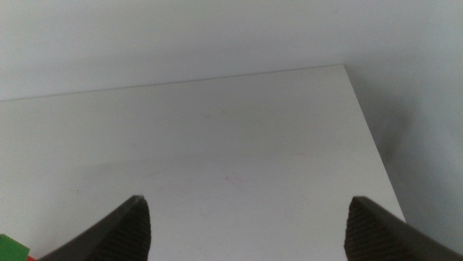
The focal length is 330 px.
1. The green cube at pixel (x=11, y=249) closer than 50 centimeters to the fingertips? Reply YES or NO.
YES
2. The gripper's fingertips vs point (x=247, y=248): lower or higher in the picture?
higher
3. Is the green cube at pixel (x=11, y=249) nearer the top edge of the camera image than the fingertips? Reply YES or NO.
NO
